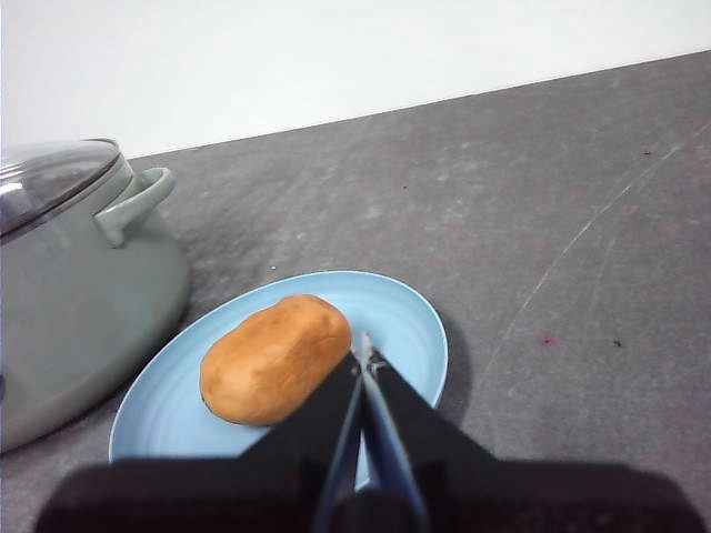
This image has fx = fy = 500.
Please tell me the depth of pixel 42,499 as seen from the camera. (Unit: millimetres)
293 mm
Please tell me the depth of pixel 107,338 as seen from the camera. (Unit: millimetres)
326 mm
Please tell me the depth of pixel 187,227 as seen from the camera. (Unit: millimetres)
595 mm
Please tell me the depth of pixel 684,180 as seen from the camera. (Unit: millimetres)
399 mm
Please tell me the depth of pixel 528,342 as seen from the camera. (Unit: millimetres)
299 mm
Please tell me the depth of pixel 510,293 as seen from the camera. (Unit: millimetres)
340 mm
